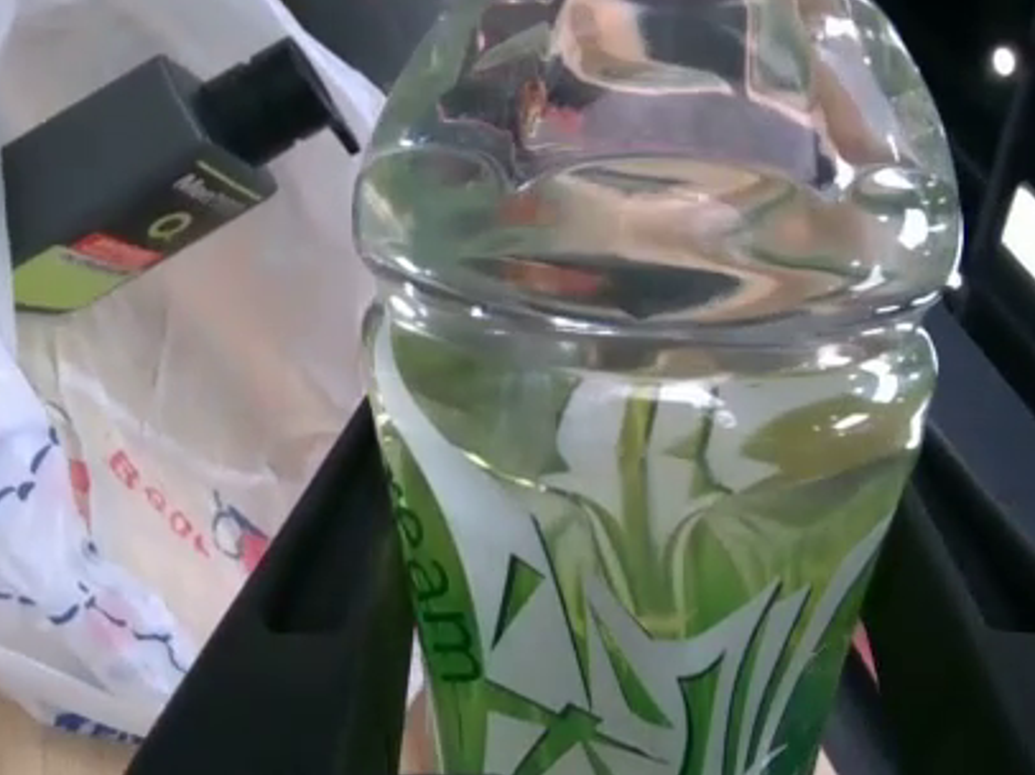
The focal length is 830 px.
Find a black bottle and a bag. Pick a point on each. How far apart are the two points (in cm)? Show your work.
Black bottle: pixel (136, 172), depth: about 25.2 cm
Bag: pixel (42, 472), depth: about 21.2 cm
Difference across the image: about 8.9 cm
Depth difference = 25.2 - 21.2 = 4.0 cm
Straight-line distance = sqrt(difference across the image^2 + depth difference^2) = sqrt(8.9^2 + 4.0^2) = 9.8 cm
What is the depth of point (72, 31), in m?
0.264
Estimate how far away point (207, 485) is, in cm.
34.4
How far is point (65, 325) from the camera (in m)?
0.309
